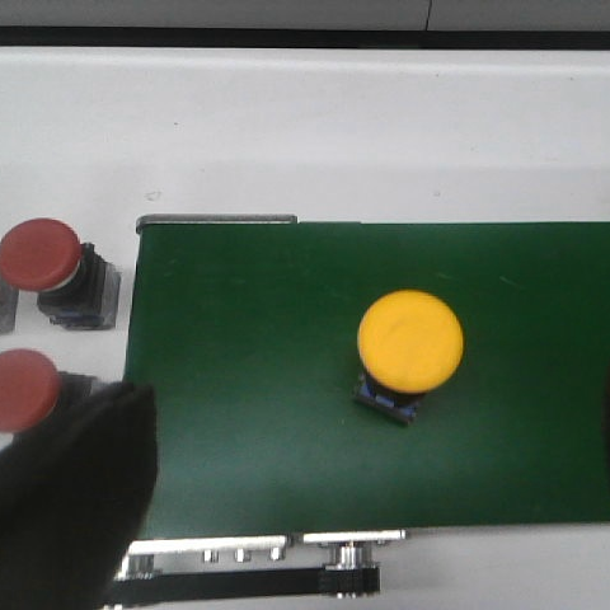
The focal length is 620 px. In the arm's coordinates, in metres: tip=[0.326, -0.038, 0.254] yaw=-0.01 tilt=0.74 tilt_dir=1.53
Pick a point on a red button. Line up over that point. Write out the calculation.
Red button: at (17, 386)
Where the gripper would land: (353, 499)
Error right in the image ≈ -0.149 m
Error up in the image ≈ 0.045 m
Image right, in the arm's axes = (cos(yaw), sin(yaw)) = (cos(-0.01), sin(-0.01)) = (1.000, -0.010)
Image up, in the arm's axes = (-sin(yaw), cos(yaw)) = (0.010, 1.000)
Move = error right × image right + error up × image up = -0.149 × (1.000, -0.010) + 0.045 × (0.010, 1.000) = (-0.149, 0.046) m
New position = tip + move = (0.326, -0.038) + (-0.149, 0.046) = (0.177, 0.008) m
Distance to move = √((-0.149)² + 0.046²) = 0.156 m
Lined up before moving (within 0.02 m)? 0.156 ≥ 0.02, so no
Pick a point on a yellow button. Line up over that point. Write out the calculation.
Yellow button: at (409, 333)
Where the gripper would land: (353, 499)
Error right in the image ≈ 0.017 m
Error up in the image ≈ 0.057 m
Image right, in the arm's axes = (cos(yaw), sin(yaw)) = (cos(-0.01), sin(-0.01)) = (1.000, -0.010)
Image up, in the arm's axes = (-sin(yaw), cos(yaw)) = (0.010, 1.000)
Move = error right × image right + error up × image up = 0.017 × (1.000, -0.010) + 0.057 × (0.010, 1.000) = (0.018, 0.057) m
New position = tip + move = (0.326, -0.038) + (0.018, 0.057) = (0.344, 0.019) m
Distance to move = √(0.018² + 0.057²) = 0.060 m
Lined up before moving (within 0.02 m)? 0.060 ≥ 0.02, so no
